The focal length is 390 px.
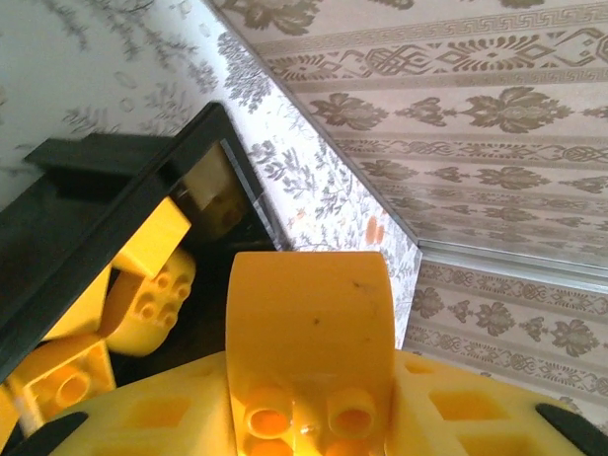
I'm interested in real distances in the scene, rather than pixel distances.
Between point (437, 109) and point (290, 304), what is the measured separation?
0.29 m

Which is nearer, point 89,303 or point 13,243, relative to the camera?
point 13,243

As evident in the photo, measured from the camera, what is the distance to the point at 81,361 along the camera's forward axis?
163mm

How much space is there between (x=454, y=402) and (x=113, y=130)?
182 millimetres

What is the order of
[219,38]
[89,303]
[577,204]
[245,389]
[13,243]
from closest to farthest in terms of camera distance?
1. [245,389]
2. [13,243]
3. [89,303]
4. [219,38]
5. [577,204]

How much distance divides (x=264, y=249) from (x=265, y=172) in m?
0.12

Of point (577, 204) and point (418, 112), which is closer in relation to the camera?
point (418, 112)

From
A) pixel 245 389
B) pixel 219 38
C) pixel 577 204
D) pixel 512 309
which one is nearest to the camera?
pixel 245 389

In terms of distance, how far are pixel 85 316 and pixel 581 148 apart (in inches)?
14.64

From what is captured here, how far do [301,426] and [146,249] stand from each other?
0.388 feet

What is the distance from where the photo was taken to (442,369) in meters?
0.08

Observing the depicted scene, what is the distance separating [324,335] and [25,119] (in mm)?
153

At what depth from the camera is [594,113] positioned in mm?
266

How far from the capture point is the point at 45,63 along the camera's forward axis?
154mm

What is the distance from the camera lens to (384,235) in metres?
0.57

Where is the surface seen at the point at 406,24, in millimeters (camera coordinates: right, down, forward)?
(61, -122, 227)

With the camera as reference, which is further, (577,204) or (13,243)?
(577,204)

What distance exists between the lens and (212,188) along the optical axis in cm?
16.2

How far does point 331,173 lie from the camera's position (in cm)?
38.8

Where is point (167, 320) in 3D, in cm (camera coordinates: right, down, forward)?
(-7.0, 4.7, 19.6)

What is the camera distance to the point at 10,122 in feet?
0.48

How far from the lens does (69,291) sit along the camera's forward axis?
9.7 centimetres

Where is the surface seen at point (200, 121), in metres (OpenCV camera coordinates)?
(-0.035, -0.036, 0.129)
